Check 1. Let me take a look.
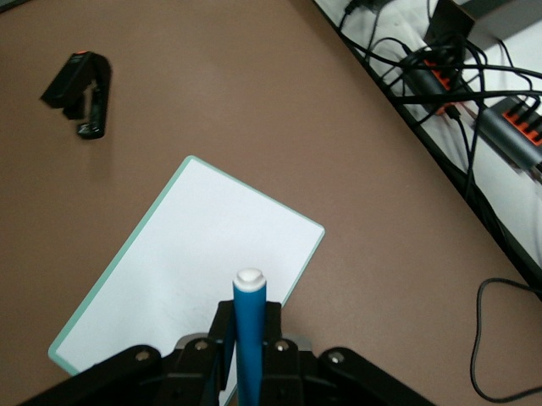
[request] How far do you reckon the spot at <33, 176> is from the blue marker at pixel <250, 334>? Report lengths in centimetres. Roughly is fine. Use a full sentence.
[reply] The 3D distance between the spot at <33, 176> and the blue marker at pixel <250, 334> comes to 48 centimeters.
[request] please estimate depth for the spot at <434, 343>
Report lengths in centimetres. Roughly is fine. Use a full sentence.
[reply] Relative to the camera, the spot at <434, 343> sits at a depth of 37 centimeters.
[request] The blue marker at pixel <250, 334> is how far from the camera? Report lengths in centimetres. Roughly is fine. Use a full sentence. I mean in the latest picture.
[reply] The distance between the camera and the blue marker at pixel <250, 334> comes out to 15 centimeters.
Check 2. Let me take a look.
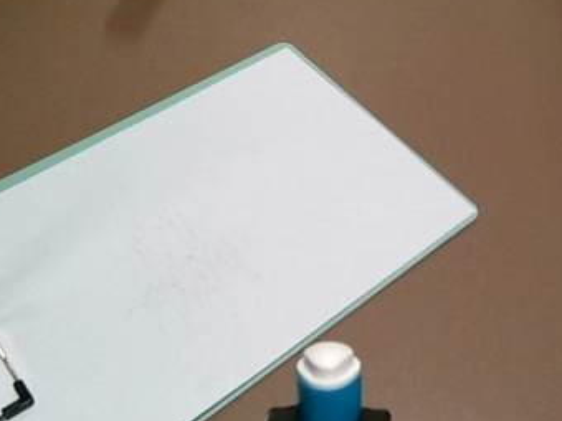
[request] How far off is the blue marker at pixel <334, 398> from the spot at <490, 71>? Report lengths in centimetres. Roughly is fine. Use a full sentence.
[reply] The real-world distance between the spot at <490, 71> and the blue marker at pixel <334, 398> is approximately 41 centimeters.
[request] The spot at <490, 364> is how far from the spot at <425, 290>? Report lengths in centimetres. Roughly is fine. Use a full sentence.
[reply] In the real scene, the spot at <425, 290> and the spot at <490, 364> are separated by 6 centimeters, point to point.
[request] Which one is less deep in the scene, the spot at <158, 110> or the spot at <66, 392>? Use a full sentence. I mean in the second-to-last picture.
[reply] When the spot at <158, 110> and the spot at <66, 392> are compared by distance to the camera, the closer is the spot at <66, 392>.
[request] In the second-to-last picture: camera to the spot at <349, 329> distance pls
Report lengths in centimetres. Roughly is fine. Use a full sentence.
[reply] The estimated depth of the spot at <349, 329> from the camera is 38 centimeters.
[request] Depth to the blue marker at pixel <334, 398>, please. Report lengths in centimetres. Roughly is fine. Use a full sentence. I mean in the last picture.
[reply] The range from the camera to the blue marker at pixel <334, 398> is 15 centimeters.
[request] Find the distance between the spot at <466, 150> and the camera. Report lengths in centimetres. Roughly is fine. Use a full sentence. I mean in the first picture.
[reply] The distance from the camera to the spot at <466, 150> is 45 centimeters.
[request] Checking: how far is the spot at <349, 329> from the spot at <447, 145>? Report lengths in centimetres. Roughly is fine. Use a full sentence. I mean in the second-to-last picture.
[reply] The distance separating the spot at <349, 329> and the spot at <447, 145> is roughly 28 centimeters.
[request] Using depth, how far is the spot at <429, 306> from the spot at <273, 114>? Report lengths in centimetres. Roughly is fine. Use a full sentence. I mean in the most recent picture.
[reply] The direct distance between the spot at <429, 306> and the spot at <273, 114> works out to 19 centimeters.
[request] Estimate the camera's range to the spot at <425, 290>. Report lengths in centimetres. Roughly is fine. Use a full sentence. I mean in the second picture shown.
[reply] The range from the camera to the spot at <425, 290> is 39 centimeters.
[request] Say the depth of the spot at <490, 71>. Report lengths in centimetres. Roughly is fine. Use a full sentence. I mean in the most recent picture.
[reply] The camera is separated from the spot at <490, 71> by 50 centimeters.
